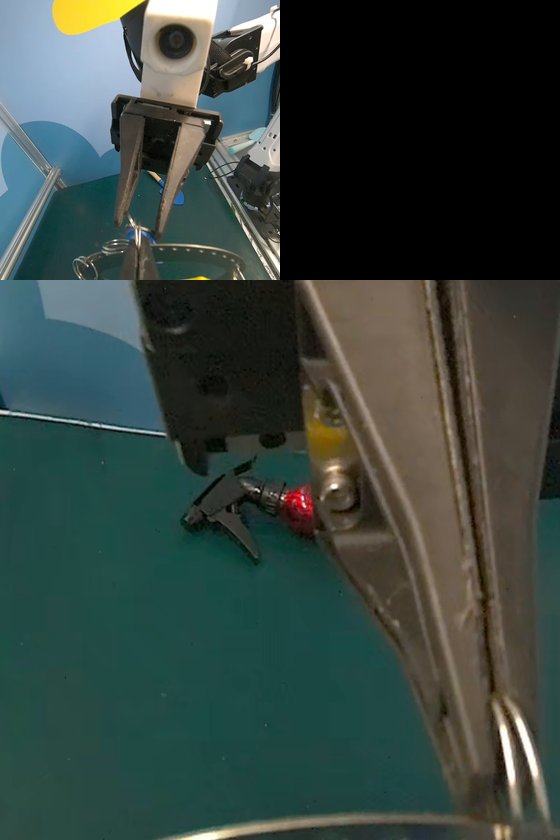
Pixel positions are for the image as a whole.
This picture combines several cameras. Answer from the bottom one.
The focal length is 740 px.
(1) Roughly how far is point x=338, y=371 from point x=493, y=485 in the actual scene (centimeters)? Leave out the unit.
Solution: 3.1
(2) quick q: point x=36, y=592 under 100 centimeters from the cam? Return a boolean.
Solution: true
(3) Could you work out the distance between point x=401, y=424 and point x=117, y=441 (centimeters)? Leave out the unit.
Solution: 68.9
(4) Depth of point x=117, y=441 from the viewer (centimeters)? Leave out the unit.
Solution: 78.0
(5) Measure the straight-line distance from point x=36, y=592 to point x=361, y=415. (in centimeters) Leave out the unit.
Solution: 54.4
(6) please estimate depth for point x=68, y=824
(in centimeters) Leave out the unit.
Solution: 50.7
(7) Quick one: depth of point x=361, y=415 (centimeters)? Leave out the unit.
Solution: 11.8
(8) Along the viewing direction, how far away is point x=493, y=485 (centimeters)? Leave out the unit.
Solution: 11.1
